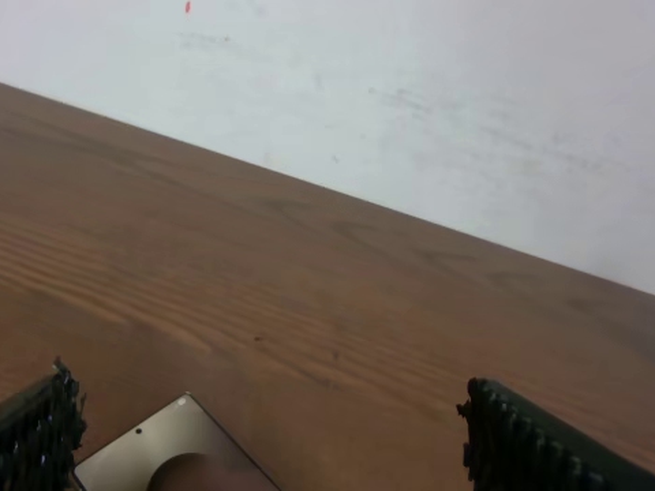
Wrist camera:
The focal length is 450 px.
1. how far r the fingers from the phone
The distance from the fingertips to the phone is 177 mm.
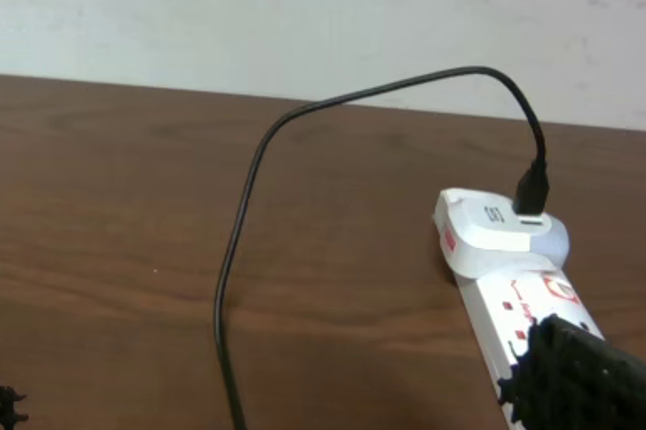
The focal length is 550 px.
2. how far r the fingers from the black connector @ (530, 198)
The distance from the fingertips to the black connector @ (530, 198) is 296 mm.
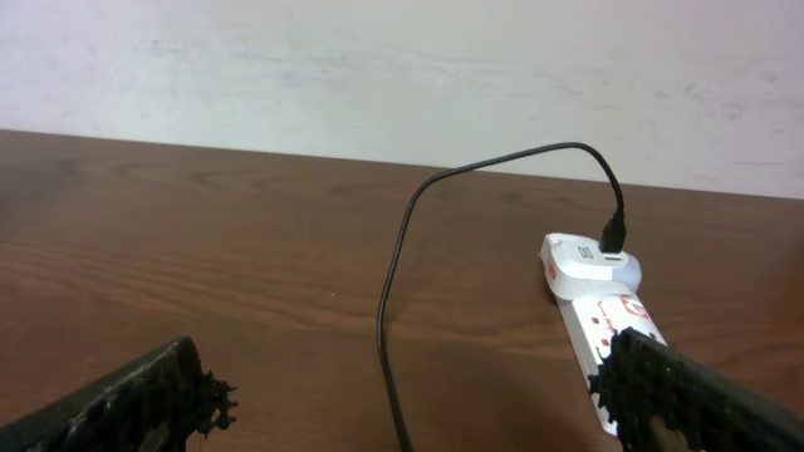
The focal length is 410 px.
3. how far r the fingers from the black connector @ (612, 240)
The distance from the fingertips to the black connector @ (612, 240) is 297 mm.
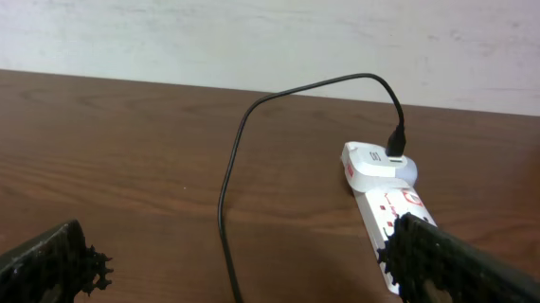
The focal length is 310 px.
4. how far r the fingers from the black connector @ (395, 147)
The distance from the fingertips to the black connector @ (395, 147) is 296 mm.
